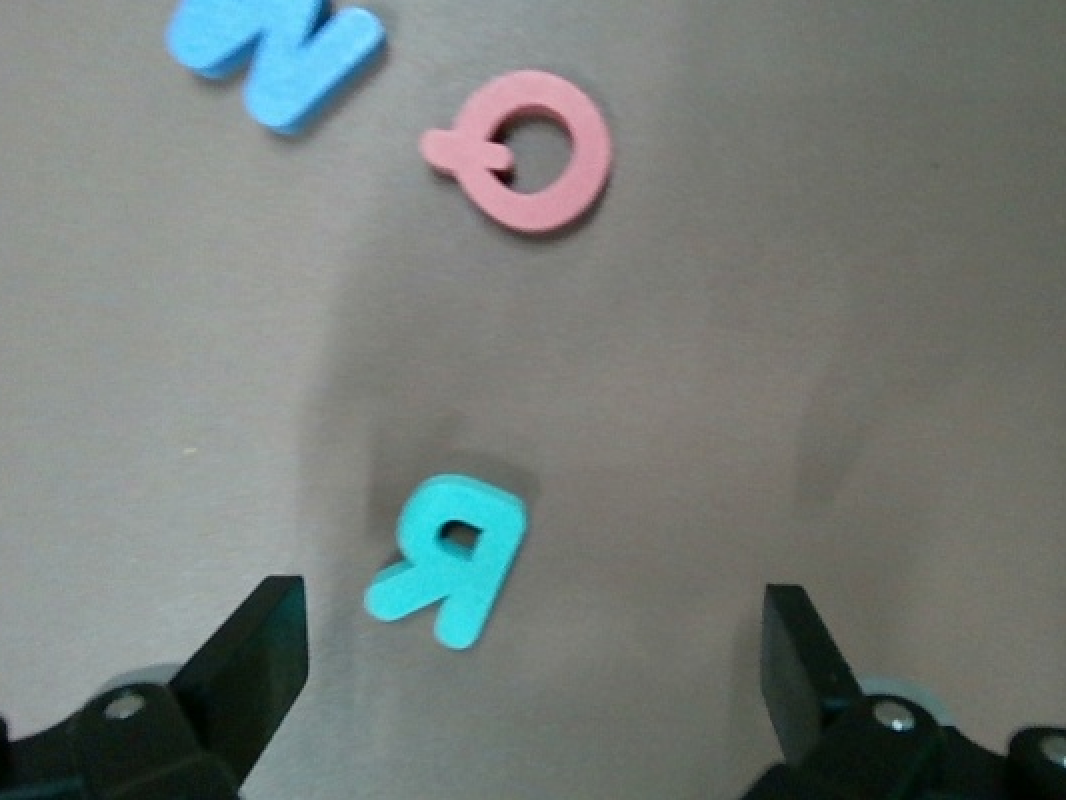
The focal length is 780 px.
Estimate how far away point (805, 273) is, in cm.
17.1
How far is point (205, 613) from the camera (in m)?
0.171
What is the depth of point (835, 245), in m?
0.171
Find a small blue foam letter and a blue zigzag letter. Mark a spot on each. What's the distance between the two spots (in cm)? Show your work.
Small blue foam letter: pixel (439, 571), depth ≈ 16.5 cm
Blue zigzag letter: pixel (243, 9), depth ≈ 15.6 cm
Gap in the image plane ≈ 12.3 cm
Depth gap = 16.5 - 15.6 = 0.9 cm
Distance = sqrt(gap in the image plane^2 + depth gap^2) = sqrt(12.3^2 + 0.9^2) = 12.3 cm
